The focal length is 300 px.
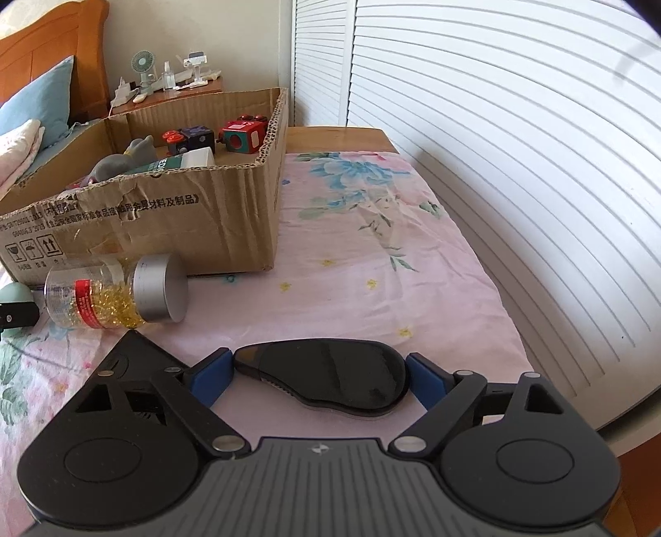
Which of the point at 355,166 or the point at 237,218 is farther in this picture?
the point at 355,166

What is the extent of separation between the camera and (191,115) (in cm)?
29.6

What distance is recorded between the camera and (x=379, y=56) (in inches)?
17.31

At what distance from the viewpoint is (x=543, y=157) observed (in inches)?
8.72

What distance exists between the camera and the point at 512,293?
0.308 metres

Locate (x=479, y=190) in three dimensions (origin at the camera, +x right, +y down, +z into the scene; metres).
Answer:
(0.199, -0.114, 0.327)

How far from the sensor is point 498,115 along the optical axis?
0.853 feet

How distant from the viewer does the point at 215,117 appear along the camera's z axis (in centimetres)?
30.1

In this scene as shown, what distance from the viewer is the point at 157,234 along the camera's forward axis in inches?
5.87

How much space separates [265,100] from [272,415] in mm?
312

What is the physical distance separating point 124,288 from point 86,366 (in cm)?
5.3

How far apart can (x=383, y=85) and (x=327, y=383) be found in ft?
1.749

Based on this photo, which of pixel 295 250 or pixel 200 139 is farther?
pixel 200 139

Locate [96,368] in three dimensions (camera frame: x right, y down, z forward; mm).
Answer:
(-117, 45, 127)

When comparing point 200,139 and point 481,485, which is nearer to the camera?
point 481,485

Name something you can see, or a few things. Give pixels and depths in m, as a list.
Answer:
- black mouse [330,371]: 0.118 m
- flowered pink bedsheet [372,264]: 0.191 m
- capsule bottle [115,293]: 0.141 m

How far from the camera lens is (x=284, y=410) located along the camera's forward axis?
4.77 inches

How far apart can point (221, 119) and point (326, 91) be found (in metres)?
0.609
